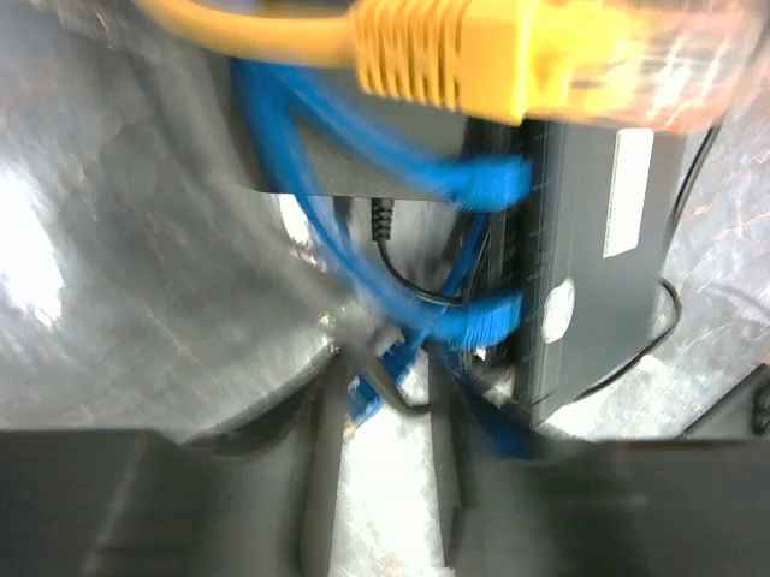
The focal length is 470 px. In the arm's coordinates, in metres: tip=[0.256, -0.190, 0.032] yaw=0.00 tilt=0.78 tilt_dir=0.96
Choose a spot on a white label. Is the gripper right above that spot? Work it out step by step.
White label: at (632, 141)
Going straight down, the gripper lands at: (351, 325)
Error right in the image ≈ 0.093 m
Error up in the image ≈ 0.064 m
Image right, in the arm's axes = (cos(yaw), sin(yaw)) = (cos(0.00), sin(0.00)) = (1.000, 0.000)
Image up, in the arm's axes = (-sin(yaw), cos(yaw)) = (0.000, 1.000)
Move = error right × image right + error up × image up = 0.093 × (1.000, 0.000) + 0.064 × (0.000, 1.000) = (0.093, 0.064) m
New position = tip + move = (0.256, -0.190) + (0.093, 0.064) = (0.349, -0.126) m
Length of the move = √(0.093² + 0.064²) = 0.113 m
Lined up (within 0.02 m)? 0.113 ≥ 0.02, so no
